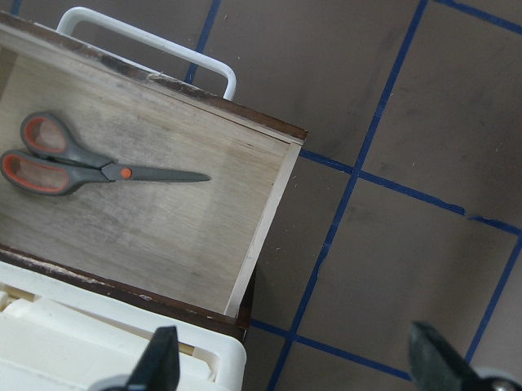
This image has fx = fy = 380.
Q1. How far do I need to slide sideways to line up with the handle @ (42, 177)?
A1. Left by 23.2 cm.

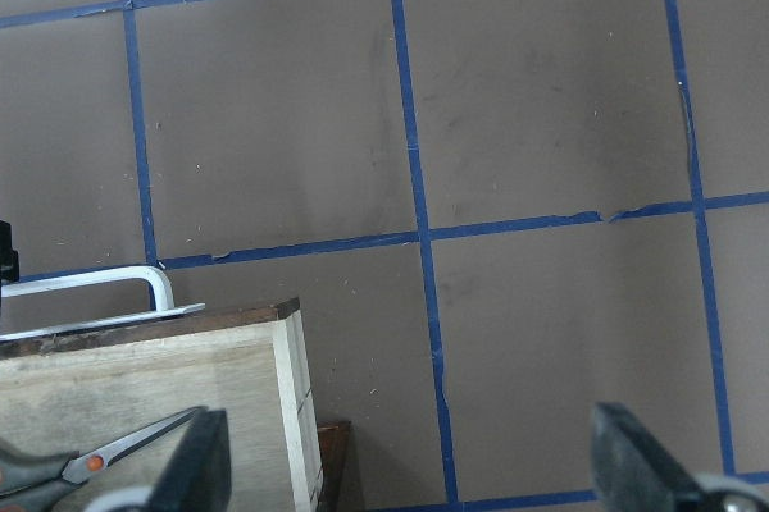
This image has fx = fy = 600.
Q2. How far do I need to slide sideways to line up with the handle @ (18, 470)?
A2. Left by 24.6 cm.

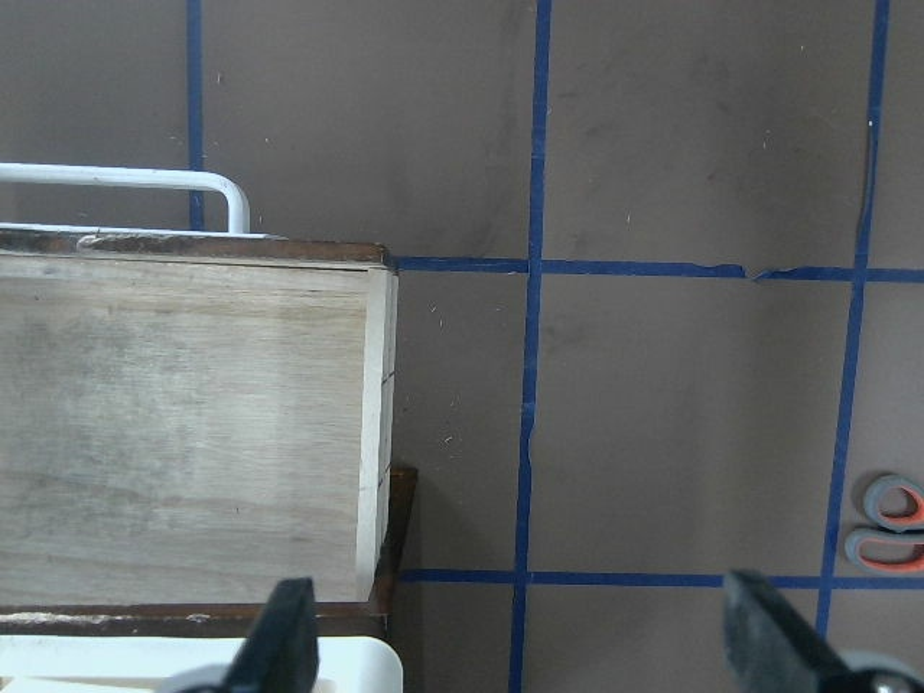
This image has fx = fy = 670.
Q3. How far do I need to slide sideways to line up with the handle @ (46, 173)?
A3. Left by 22.3 cm.

